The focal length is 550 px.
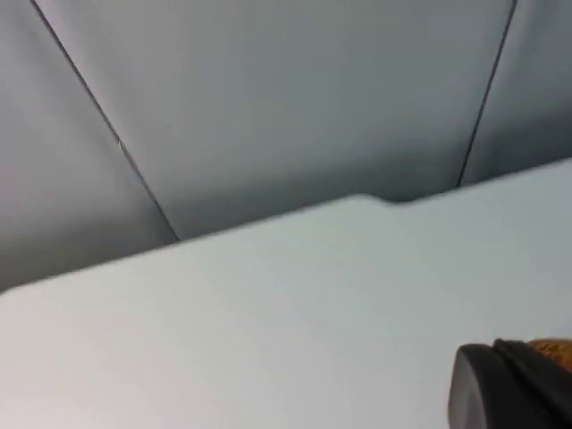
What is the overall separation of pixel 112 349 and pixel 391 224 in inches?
14.04

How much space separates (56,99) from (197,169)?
182mm

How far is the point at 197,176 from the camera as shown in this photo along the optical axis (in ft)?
2.255

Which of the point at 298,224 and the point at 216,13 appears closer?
the point at 216,13

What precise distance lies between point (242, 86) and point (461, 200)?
0.295m

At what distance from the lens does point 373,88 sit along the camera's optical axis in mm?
615

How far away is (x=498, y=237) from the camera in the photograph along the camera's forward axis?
0.634m

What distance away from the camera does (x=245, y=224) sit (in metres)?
0.792

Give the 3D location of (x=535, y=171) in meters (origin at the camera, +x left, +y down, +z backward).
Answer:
(-0.298, -0.064, -0.669)

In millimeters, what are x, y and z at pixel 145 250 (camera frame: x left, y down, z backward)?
(208, 38, -793)

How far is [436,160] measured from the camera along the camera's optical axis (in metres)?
0.749

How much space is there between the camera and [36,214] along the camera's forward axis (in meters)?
0.690

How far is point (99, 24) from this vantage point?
490mm

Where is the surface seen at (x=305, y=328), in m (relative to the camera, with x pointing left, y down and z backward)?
(-0.018, 0.117, -0.613)

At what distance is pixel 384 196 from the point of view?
0.799m

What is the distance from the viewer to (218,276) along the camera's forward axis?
0.659 metres

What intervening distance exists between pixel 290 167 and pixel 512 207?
0.273 m

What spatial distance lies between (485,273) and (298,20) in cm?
33.9

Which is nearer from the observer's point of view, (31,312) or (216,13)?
(216,13)

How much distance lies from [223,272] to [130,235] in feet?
0.590
